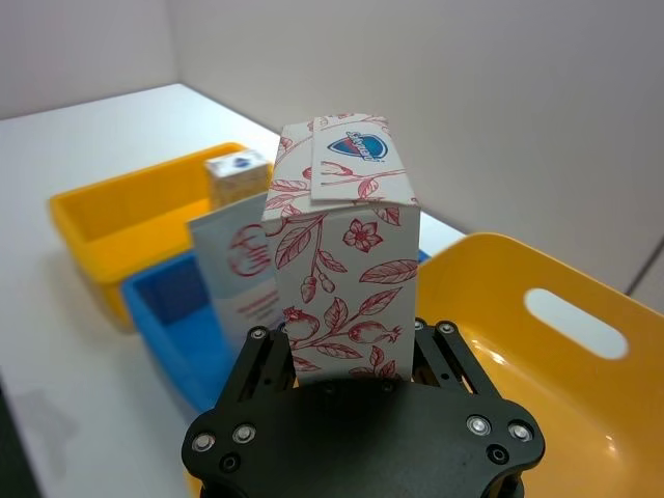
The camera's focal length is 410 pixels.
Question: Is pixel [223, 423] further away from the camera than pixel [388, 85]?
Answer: no

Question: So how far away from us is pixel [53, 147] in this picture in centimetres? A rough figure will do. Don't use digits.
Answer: sixty-seven centimetres

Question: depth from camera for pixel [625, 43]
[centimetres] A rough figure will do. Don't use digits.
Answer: thirty-four centimetres

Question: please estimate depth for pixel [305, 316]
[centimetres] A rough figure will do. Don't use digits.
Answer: eleven centimetres

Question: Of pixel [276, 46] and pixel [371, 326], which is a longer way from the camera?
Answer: pixel [276, 46]

